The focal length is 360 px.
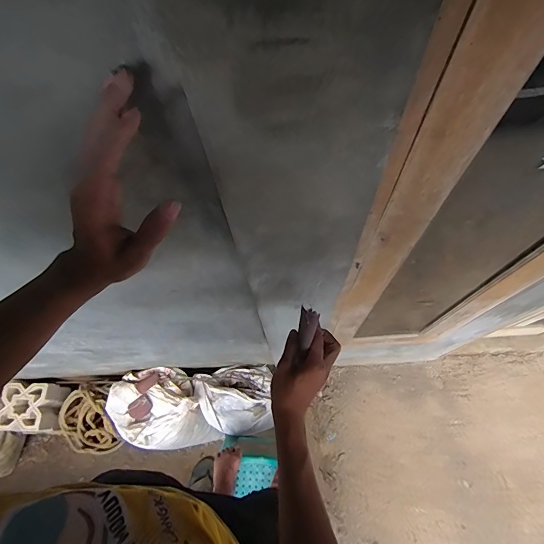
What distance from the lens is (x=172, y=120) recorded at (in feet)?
1.06

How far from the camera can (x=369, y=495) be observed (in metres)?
1.63

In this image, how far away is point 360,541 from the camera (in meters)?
1.55

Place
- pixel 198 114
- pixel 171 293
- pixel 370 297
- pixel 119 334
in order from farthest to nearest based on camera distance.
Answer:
pixel 119 334 → pixel 370 297 → pixel 171 293 → pixel 198 114

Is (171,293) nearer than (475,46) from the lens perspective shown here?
No

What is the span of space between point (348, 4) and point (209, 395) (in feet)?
4.85

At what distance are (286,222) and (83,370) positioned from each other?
4.225 ft

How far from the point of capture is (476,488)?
64.52 inches

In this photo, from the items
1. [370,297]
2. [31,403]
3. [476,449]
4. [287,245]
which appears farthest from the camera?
[476,449]

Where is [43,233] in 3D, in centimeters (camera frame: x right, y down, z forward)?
(-27.5, -4.6, 43.7)

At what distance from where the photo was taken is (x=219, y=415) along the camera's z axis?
4.844ft

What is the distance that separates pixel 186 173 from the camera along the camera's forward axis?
1.292 ft

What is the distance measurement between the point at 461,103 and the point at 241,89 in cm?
20.7

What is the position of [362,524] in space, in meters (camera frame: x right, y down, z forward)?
(0.395, 1.098, 1.582)

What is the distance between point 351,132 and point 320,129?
0.091ft

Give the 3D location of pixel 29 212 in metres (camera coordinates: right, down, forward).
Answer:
(-0.268, -0.066, 0.403)

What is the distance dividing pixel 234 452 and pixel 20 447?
1006 mm

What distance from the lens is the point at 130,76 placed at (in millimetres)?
256

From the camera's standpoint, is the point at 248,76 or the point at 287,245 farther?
the point at 287,245

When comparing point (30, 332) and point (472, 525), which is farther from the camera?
point (472, 525)

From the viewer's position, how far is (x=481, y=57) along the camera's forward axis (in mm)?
288

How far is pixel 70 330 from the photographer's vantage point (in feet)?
2.96

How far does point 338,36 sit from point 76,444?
1.76 metres
